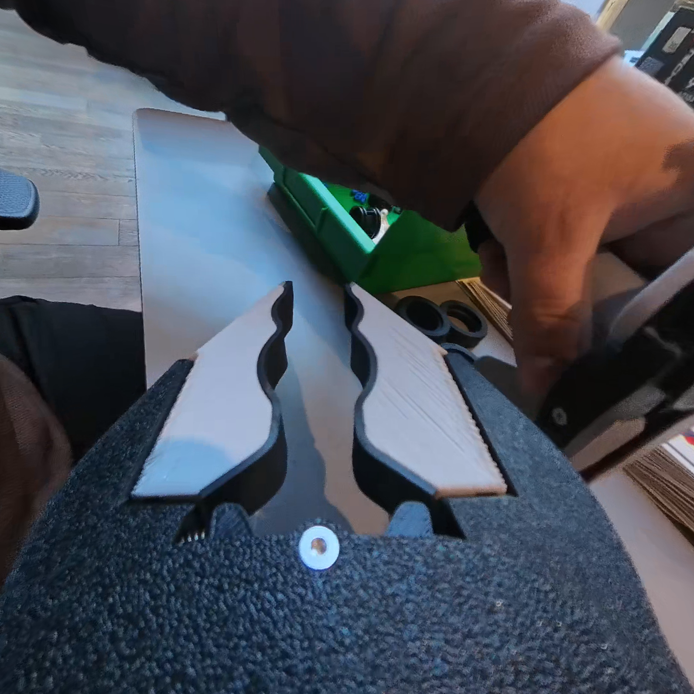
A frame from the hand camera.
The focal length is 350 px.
Estimate the depth separation of the point at (x=388, y=67) relative to the point at (x=165, y=494).
Answer: Estimated 5.9 centimeters.
Let me know the depth of the point at (x=167, y=143).
Answer: Somewhere near 34.9 centimeters.
Which is the more distant of the point at (x=137, y=97) and the point at (x=566, y=414)?
Answer: The point at (x=137, y=97) sits farther back.
Compute the norm of the vector from the point at (x=137, y=97) to the point at (x=165, y=494).
Answer: Around 273.6 centimeters.
For this image, determine the depth of the point at (x=308, y=67).
Answer: Roughly 12.9 centimeters.
